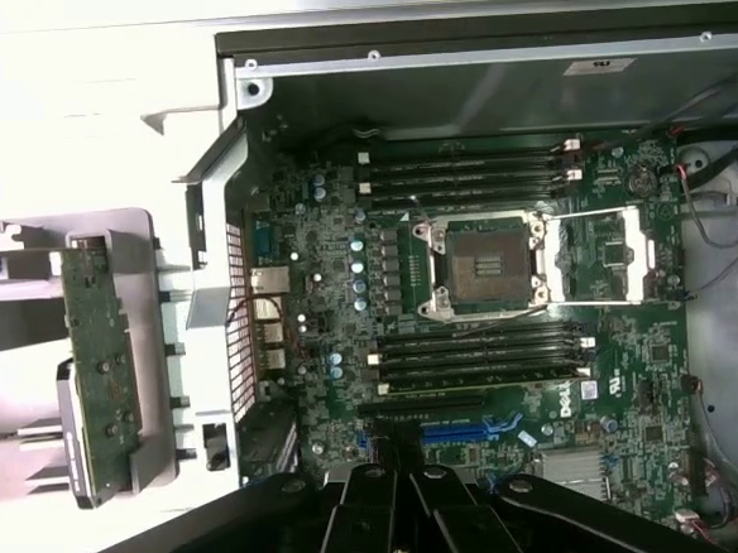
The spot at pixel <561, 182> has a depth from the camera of thirty-five centimetres.
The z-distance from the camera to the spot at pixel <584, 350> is thirty-five centimetres.
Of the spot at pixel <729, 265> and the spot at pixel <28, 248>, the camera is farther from the spot at pixel <729, 265>.
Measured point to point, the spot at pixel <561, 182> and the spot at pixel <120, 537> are forty-two centimetres apart.
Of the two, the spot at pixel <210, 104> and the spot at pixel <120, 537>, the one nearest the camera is the spot at pixel <210, 104>.
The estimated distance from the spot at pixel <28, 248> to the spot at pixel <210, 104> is thirteen centimetres.
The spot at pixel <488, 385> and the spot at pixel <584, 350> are seven centimetres apart.
